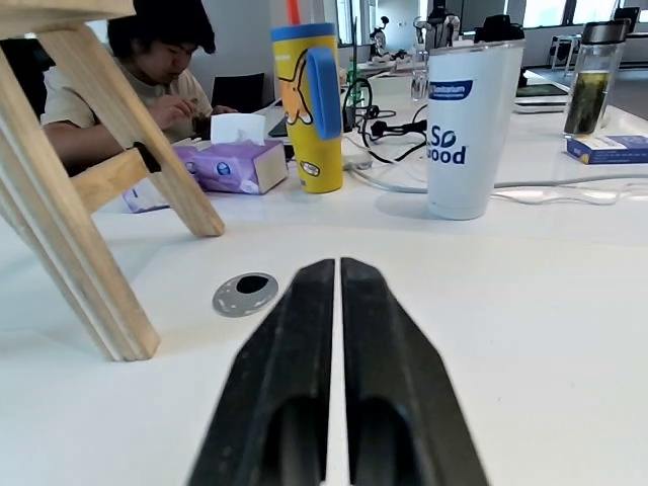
Give the 3D distance separating the small round grommet at 245,294 and the spot at pixel 584,301. Answer in cm. -> 26.9 centimetres
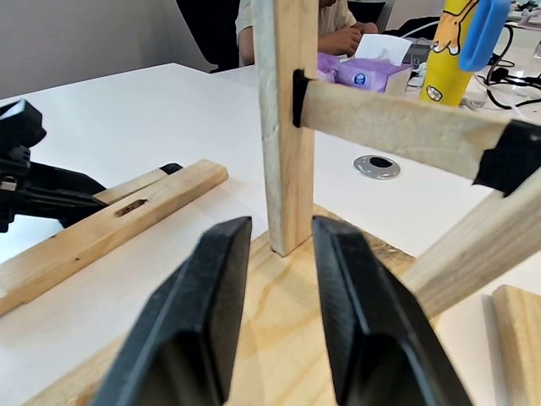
Give the 3D distance separating the standing leg at 286,127 and the spot at pixel 397,104. Answer in cm. -> 6.2 centimetres
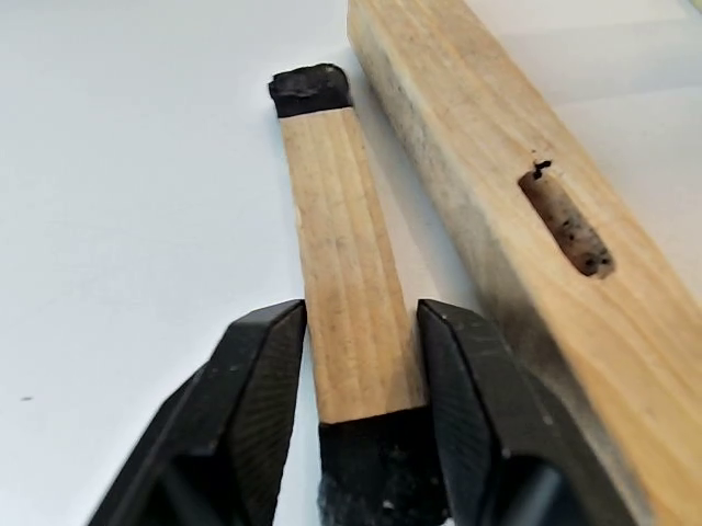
Give the 3D distance separating the loose crossbar at 349,274 and the spot at pixel 261,260. Answer in cm. -> 3.1 centimetres
